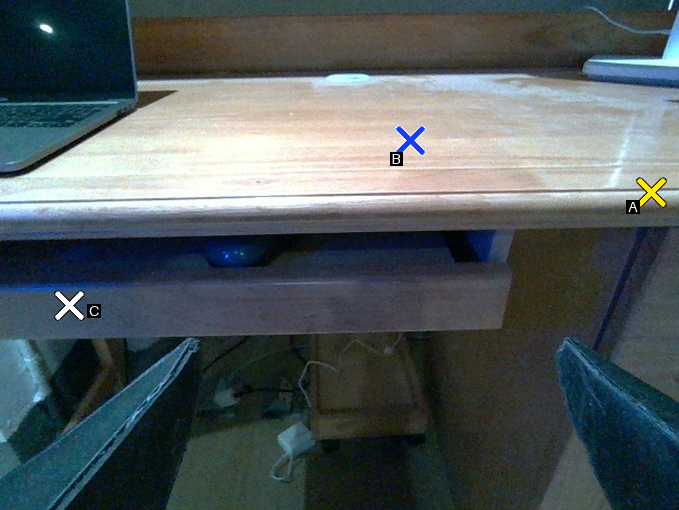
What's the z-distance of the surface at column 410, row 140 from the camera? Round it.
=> roughly 0.38 metres
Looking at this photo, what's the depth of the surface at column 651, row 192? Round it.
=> roughly 0.27 metres
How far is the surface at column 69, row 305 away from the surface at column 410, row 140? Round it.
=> roughly 0.29 metres
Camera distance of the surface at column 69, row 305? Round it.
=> roughly 0.30 metres
